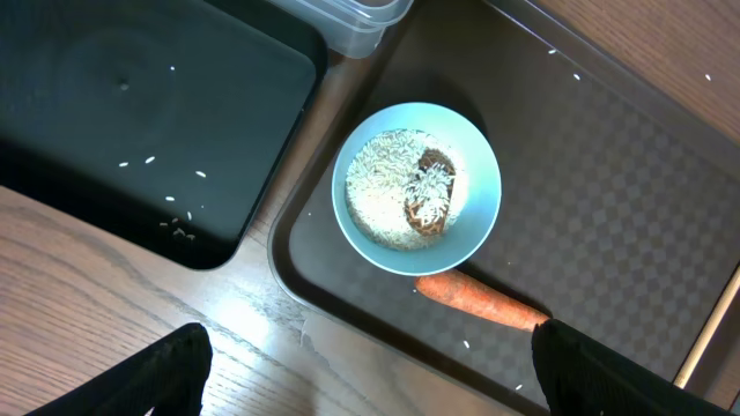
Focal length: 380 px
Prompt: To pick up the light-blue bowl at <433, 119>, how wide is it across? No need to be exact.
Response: approximately 12cm

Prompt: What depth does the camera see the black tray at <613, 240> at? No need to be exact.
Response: approximately 33cm

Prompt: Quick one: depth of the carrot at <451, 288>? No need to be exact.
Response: approximately 29cm

